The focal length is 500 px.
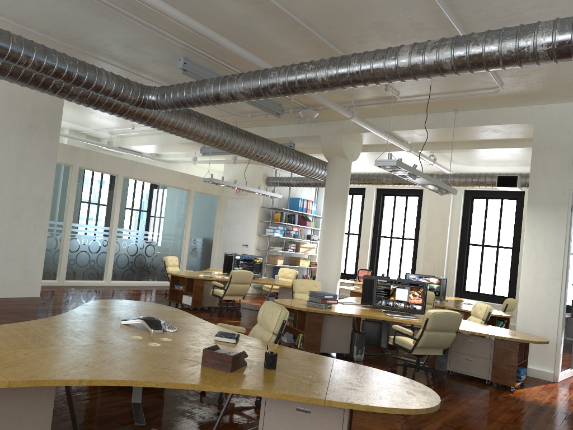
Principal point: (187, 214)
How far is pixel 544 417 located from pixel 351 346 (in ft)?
8.41

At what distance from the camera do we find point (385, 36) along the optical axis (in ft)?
20.9

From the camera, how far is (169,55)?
793 centimetres

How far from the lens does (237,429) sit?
432cm

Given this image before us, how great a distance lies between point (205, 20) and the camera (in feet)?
21.3

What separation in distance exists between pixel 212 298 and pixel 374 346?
365cm

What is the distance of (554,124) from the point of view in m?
8.09

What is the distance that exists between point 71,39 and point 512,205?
20.2 meters

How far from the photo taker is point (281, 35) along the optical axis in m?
6.68

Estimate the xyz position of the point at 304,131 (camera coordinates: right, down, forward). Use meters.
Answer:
(2.66, -1.88, 11.23)

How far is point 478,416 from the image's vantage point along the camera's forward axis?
551cm

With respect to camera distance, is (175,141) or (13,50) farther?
(175,141)

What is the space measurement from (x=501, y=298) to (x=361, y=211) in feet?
16.4

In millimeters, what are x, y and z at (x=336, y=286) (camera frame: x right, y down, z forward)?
(3258, 1558, 10836)

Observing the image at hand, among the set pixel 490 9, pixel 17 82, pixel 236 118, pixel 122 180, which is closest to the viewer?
pixel 490 9

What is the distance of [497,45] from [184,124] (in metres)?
4.99

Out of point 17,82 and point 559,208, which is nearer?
point 17,82

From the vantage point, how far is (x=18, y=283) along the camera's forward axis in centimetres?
988

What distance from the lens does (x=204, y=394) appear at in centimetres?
518

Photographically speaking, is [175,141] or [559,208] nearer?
[559,208]

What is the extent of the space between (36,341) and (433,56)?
421 cm

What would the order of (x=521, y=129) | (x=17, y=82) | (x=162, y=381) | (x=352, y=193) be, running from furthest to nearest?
1. (x=352, y=193)
2. (x=521, y=129)
3. (x=17, y=82)
4. (x=162, y=381)

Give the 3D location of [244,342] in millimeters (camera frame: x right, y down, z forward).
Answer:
(513, 1137, 4433)
